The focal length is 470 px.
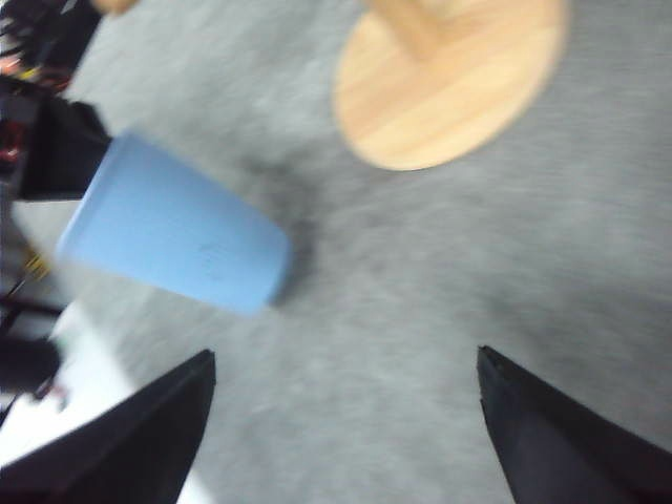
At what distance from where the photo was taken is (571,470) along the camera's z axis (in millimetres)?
82

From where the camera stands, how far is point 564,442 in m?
0.083

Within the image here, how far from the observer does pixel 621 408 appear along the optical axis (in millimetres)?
180

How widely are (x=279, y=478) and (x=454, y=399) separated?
11.6 centimetres

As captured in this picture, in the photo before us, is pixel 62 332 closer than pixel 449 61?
No

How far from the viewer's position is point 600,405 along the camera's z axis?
185mm

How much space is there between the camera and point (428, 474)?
0.714 feet

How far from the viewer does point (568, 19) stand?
247 millimetres

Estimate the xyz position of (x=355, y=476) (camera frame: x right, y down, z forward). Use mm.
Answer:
(5, 114, 240)

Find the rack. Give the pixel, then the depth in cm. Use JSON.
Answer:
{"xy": [453, 80], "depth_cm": 26.5}

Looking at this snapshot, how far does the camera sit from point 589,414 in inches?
3.53

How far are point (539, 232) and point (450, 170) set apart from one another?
0.064m

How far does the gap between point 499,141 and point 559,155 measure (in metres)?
0.033

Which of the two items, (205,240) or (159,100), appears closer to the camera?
(205,240)

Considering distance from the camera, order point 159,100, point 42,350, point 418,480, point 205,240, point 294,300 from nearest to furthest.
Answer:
point 418,480, point 205,240, point 294,300, point 42,350, point 159,100

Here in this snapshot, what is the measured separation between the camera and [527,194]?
231 mm

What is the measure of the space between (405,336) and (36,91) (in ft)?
0.730

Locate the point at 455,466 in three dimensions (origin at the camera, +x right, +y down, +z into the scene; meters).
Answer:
(0.049, 0.096, 0.211)
